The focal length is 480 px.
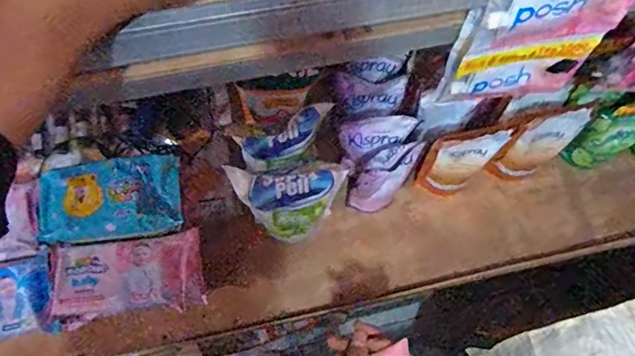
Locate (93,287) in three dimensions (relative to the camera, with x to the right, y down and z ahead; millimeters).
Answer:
(-299, 147, 636)

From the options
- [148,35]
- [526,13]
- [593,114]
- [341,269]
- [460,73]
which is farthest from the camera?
[341,269]

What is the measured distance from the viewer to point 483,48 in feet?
1.315

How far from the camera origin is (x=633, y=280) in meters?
0.695

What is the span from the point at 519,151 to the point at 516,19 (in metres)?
0.379

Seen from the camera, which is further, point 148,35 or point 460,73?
point 460,73

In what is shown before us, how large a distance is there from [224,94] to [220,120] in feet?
0.159

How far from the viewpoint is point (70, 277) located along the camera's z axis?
25.14 inches

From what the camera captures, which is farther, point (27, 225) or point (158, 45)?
point (27, 225)

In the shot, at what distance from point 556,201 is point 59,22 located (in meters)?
0.767

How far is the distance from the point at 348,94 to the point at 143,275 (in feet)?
1.249

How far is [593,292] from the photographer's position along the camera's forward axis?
2.278ft

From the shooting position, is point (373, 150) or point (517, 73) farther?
point (373, 150)

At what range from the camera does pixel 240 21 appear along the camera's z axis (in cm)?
32.8

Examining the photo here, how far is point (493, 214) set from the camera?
79.3 centimetres

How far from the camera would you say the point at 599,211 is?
79.0 cm

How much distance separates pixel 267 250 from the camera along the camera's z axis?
0.769m

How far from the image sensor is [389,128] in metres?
0.671

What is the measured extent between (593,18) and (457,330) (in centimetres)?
51.8

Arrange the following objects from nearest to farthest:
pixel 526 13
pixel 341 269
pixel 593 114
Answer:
pixel 526 13, pixel 593 114, pixel 341 269

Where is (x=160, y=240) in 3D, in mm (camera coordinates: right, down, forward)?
(-219, 87, 666)

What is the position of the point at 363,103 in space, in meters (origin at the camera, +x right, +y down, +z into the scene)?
(0.069, -0.111, 0.706)

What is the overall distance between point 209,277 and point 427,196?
1.228 ft
